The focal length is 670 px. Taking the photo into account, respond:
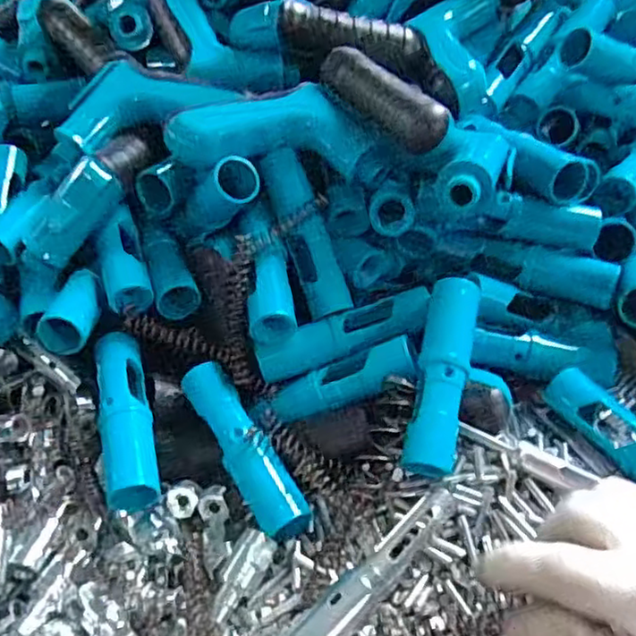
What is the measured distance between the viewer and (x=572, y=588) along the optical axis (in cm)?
26.1

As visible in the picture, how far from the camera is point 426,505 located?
1.199ft

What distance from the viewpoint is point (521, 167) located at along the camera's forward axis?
45.5 cm

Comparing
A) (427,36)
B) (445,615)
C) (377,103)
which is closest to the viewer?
(445,615)

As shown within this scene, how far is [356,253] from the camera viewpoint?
1.528 ft

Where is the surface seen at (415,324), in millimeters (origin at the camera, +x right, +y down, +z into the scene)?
(63, 4, 431)

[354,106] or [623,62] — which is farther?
[623,62]

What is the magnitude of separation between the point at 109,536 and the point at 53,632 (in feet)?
0.195

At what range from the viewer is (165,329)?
1.502 ft

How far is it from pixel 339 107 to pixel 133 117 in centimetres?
15.7

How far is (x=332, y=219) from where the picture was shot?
18.37 inches

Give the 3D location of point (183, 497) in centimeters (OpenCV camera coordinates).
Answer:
(-8.6, 11.5, 42.5)

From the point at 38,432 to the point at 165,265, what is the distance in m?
0.143

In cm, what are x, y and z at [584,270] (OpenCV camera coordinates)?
(17.8, -3.1, 44.3)

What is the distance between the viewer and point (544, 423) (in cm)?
42.4

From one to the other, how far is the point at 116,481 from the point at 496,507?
21.8 centimetres

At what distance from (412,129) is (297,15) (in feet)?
0.457

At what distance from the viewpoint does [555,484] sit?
1.228ft

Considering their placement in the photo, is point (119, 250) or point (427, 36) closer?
point (119, 250)

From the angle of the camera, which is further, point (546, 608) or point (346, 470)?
point (346, 470)

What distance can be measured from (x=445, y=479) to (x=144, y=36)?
1.439 feet

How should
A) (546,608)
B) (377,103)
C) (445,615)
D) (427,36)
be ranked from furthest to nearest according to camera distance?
(427,36) → (377,103) → (445,615) → (546,608)

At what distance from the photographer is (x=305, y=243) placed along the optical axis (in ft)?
1.490
